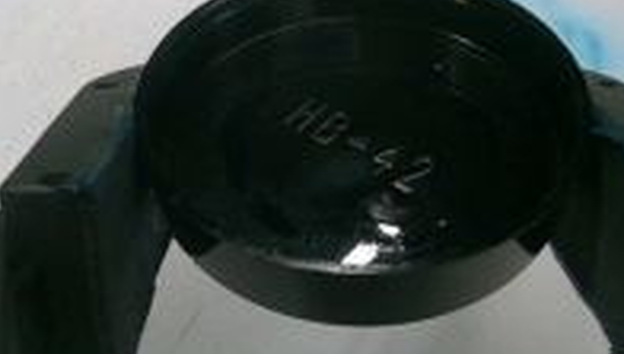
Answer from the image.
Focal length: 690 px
Quick one: depth of the spot at pixel (214, 46) (centimeters)? No need to be exact. Number only. -> 9
Tell me the distance from the viewpoint to the spot at pixel (30, 275). Report lengths in centimeters. No need to be exact. Number only. -> 7
At what distance from the camera does the spot at pixel (300, 132) appear (centimeters)? No need to be exact. Number only. -> 9
Is the spot at pixel (536, 295) farther from the camera than the spot at pixel (14, 62), or is it the other way around? -> spot at pixel (14, 62)
When you look at this photo, can you tell me which of the two, the spot at pixel (173, 304) or the spot at pixel (335, 14), is positioned farther away from the camera that took it? -> spot at pixel (173, 304)
Calculate the distance from the spot at pixel (300, 132) to the spot at pixel (173, 304). Report lengths in centimeters. No need to be exact. Number only. -> 8
What is the true 3D distance from the spot at pixel (14, 62) to the spot at pixel (335, 14) (centimeters)? No need to be exact. Number only. -> 13
